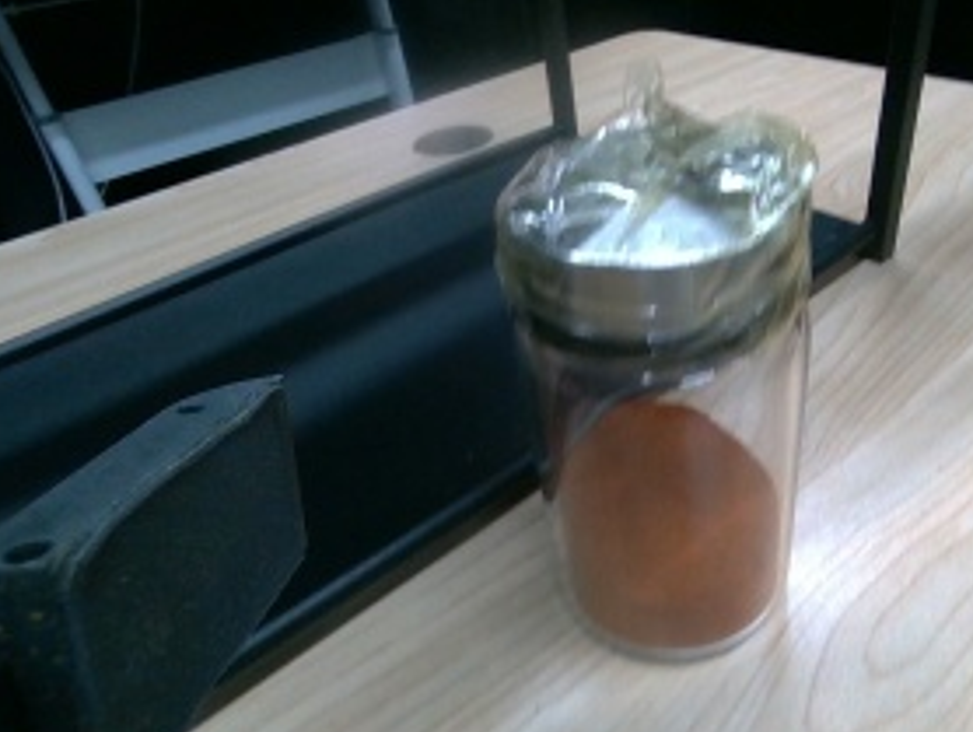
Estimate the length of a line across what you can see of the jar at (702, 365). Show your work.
True size ≈ 5.6 cm
Opposite edges: (527, 359), (807, 370)
Apparent size = √((807 - 527)² + (370 - 359)²) = 280 px
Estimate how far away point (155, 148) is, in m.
1.39
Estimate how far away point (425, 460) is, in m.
0.22
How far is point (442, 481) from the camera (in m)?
0.21
